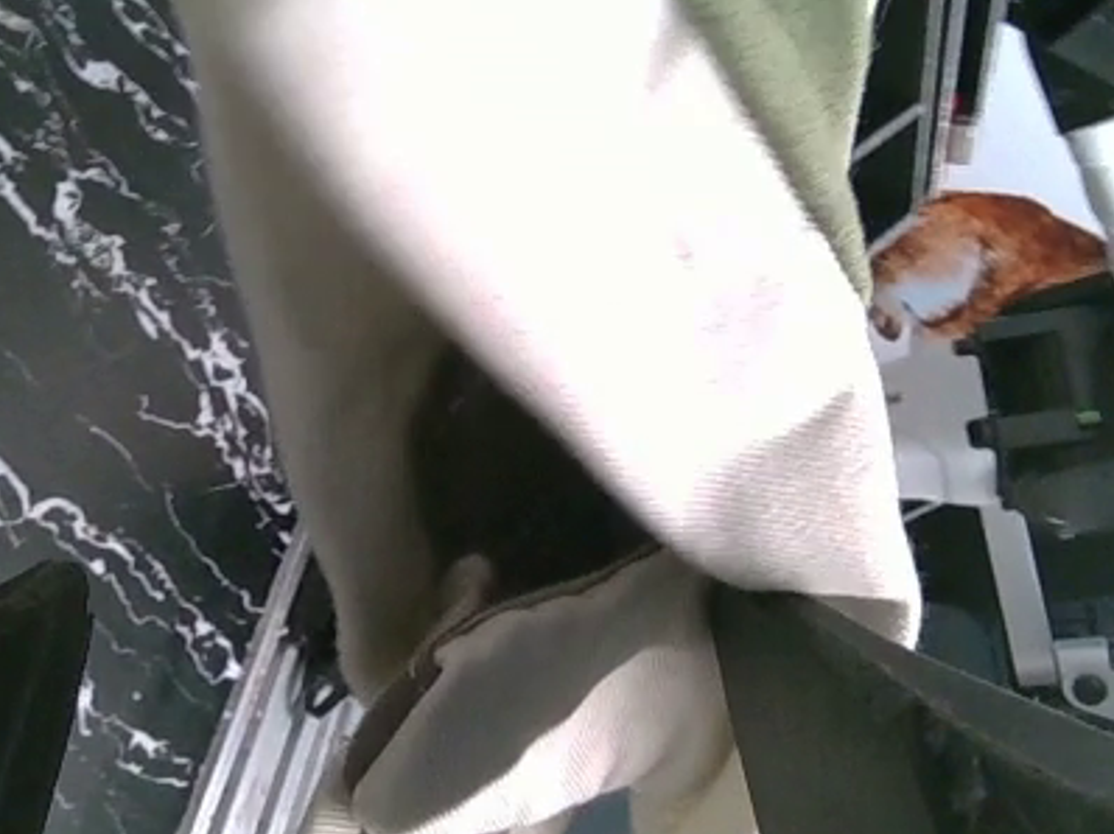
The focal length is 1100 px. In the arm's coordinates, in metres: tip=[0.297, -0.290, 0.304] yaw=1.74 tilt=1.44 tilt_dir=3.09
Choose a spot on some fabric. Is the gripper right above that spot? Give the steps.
Fabric: at (527, 62)
Where the gripper would land: (398, 586)
Offset right in the picture ≈ -0.058 m, after correcting for the viewing angle (in raw pixels, the point is right of the landing spot)
Offset up in the picture ≈ 0.019 m
Picture right, in the arm's axes = (cos(yaw), sin(yaw)) = (cos(1.74), sin(1.74)) = (-0.168, 0.986)
Picture up, in the arm's axes = (-sin(yaw), cos(yaw)) = (-0.986, -0.168)
Move = offset right · picture right + offset up · picture up = -0.058 · (-0.168, 0.986) + 0.019 · (-0.986, -0.168) = (-0.009, -0.060) m
Goal = tip + move = (0.297, -0.290) + (-0.009, -0.060) = (0.288, -0.350) m
Length of the move = √((-0.009)² + (-0.060)²) = 0.061 m
Lined up (within 0.02 m)? 0.061 ≥ 0.02, so no
